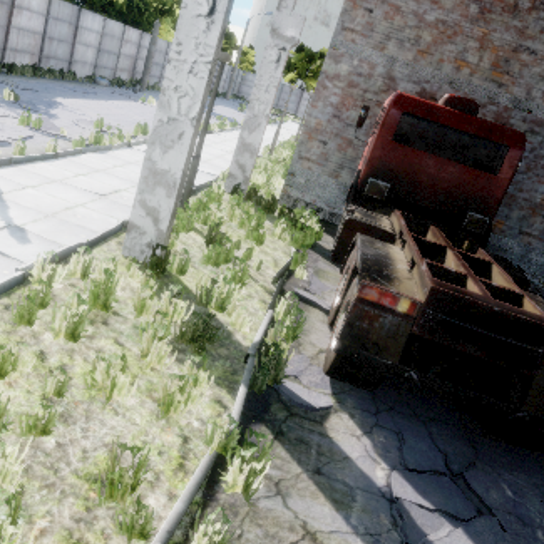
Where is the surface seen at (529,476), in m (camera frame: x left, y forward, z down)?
(-2.85, 6.03, 2.26)

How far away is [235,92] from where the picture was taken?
238 feet

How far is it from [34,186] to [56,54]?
21527mm

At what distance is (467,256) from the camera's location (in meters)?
8.00

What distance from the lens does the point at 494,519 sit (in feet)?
16.2

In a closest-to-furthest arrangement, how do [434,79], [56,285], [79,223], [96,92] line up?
[56,285] < [79,223] < [434,79] < [96,92]

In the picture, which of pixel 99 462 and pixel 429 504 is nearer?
pixel 99 462

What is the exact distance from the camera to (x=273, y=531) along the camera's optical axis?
4.09 meters

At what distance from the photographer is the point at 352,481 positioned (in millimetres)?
4950

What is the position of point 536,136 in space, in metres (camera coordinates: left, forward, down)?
(-6.91, 14.10, -3.57)

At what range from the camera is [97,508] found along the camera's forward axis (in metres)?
3.77

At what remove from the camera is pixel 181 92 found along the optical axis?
24.3 feet

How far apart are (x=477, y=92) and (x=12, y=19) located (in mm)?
20534

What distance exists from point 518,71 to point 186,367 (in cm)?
1252

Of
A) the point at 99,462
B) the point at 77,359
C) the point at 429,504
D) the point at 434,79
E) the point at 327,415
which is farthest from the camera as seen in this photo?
the point at 434,79

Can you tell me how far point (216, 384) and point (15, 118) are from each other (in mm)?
12826

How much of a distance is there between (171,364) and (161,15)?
151ft

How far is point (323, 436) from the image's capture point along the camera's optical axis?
547 cm

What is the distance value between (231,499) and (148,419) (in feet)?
3.58

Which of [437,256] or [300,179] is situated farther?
[300,179]

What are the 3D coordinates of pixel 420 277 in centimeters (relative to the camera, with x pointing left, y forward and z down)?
(-172, 623, 5)

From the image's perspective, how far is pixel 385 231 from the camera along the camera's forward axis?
8862 millimetres

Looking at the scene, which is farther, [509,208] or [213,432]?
[509,208]
